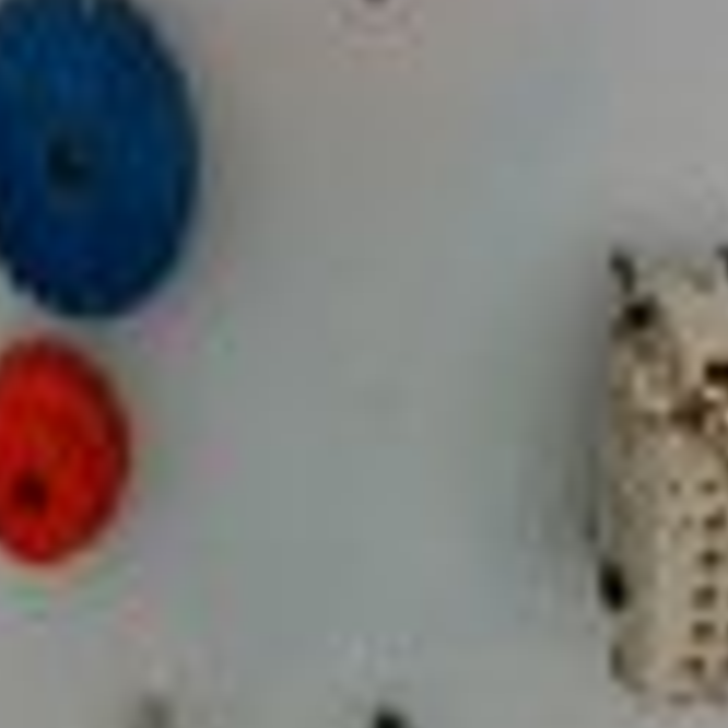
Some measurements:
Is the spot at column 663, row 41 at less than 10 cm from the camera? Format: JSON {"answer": false}
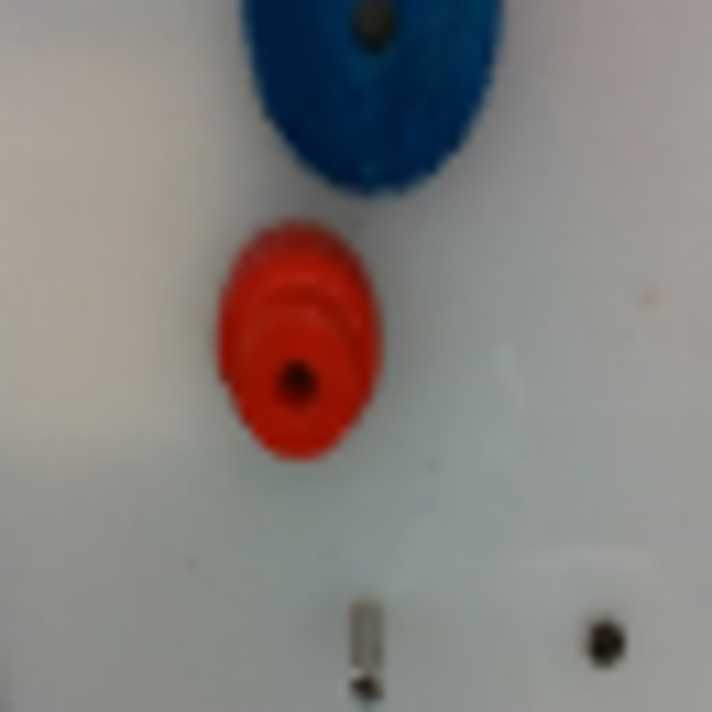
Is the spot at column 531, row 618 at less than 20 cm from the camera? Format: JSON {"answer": false}
